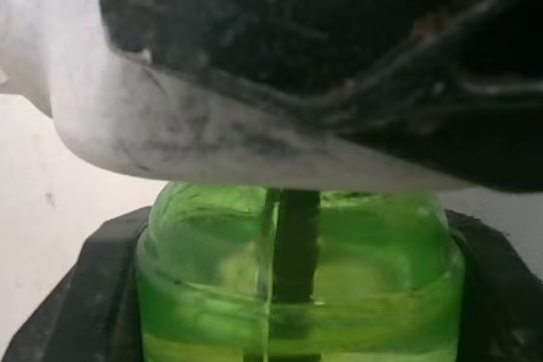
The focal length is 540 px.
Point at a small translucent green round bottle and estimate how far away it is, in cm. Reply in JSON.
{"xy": [302, 310], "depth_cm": 6.0}
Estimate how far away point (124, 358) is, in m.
0.063
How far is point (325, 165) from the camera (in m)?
0.052
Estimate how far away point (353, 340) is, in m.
0.061
